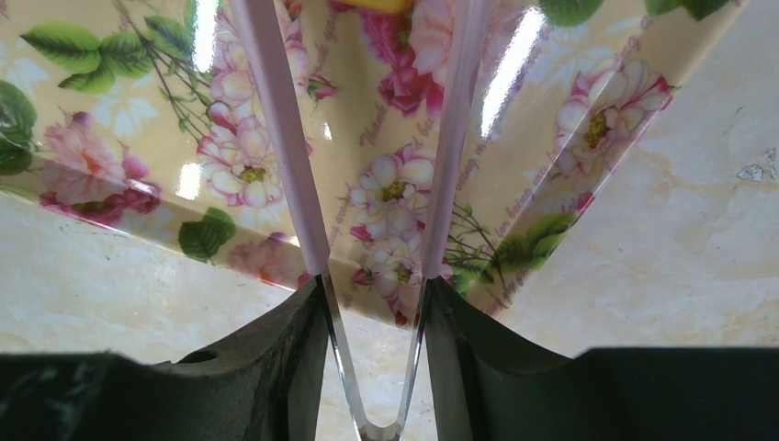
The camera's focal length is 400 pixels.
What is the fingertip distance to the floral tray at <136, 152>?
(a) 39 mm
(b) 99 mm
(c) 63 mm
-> (b)
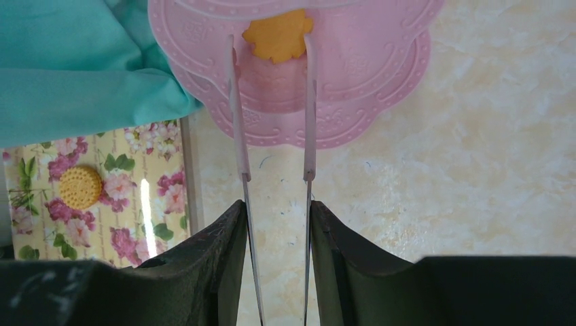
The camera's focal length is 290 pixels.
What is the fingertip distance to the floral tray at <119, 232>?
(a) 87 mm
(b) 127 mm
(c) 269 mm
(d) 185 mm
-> (c)
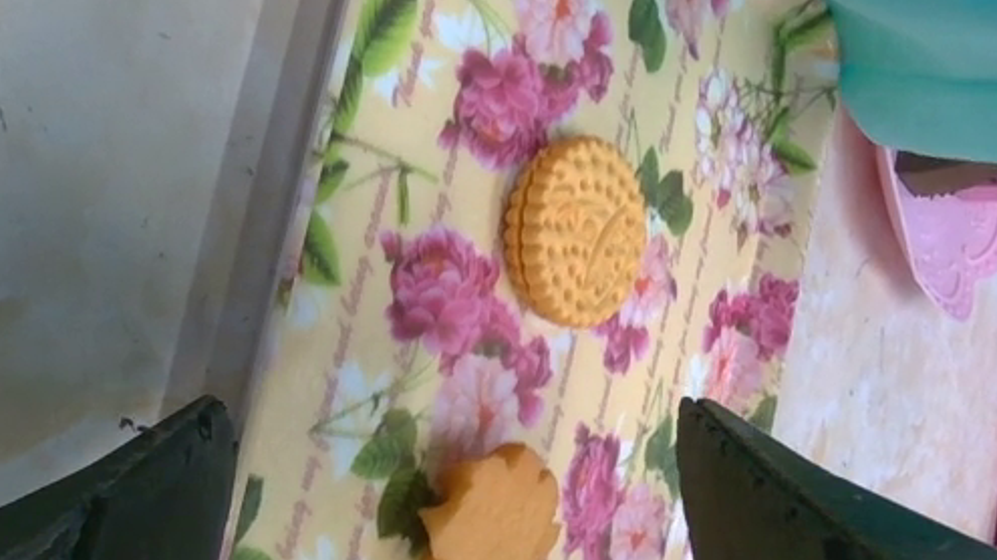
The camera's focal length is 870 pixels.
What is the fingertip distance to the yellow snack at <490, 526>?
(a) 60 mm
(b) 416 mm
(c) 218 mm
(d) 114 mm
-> (a)
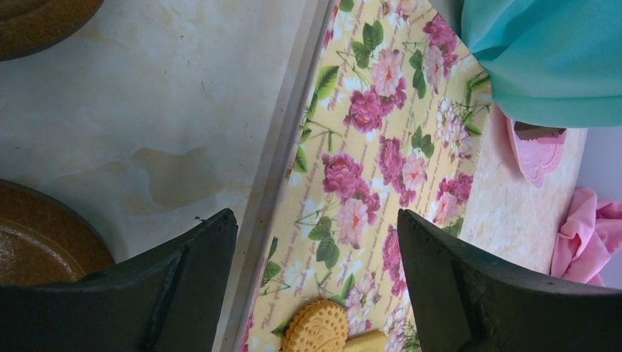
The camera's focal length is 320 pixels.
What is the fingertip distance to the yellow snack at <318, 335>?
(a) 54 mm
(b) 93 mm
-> (b)
